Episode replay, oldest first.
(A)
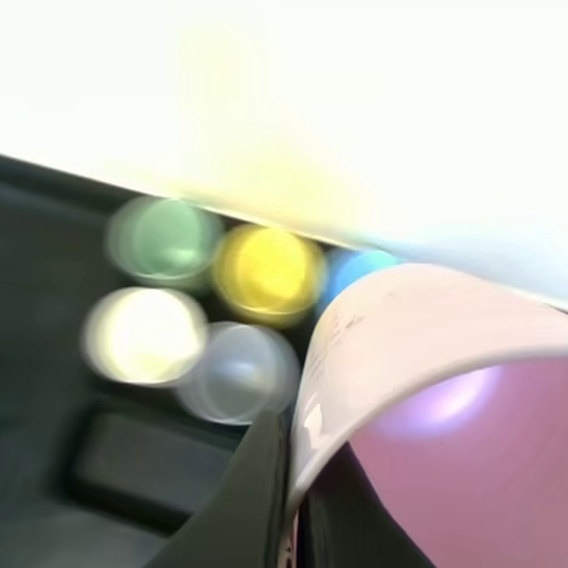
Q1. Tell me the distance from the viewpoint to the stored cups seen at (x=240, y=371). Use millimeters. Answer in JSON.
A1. {"estimate_mm": 393}

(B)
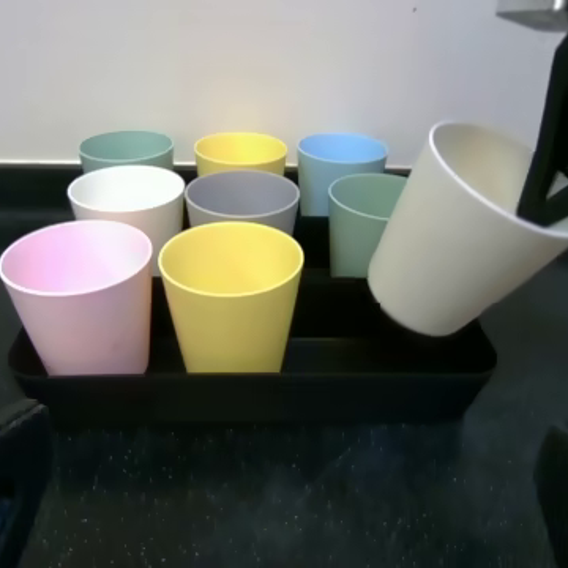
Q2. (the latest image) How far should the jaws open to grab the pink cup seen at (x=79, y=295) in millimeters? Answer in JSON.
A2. {"estimate_mm": 64}

